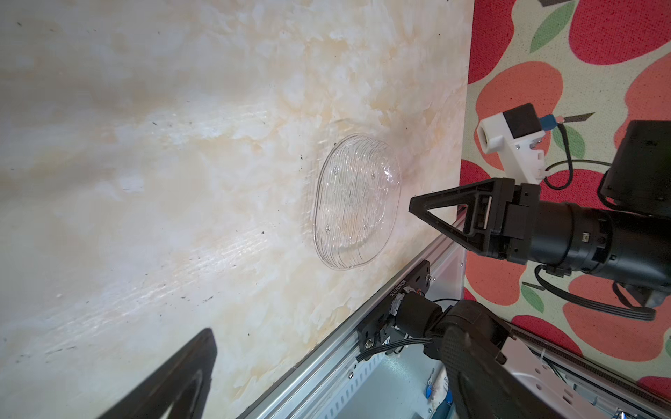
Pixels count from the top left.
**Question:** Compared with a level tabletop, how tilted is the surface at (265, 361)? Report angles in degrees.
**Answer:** Around 0 degrees.

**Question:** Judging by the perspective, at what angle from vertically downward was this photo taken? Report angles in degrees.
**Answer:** Around 45 degrees.

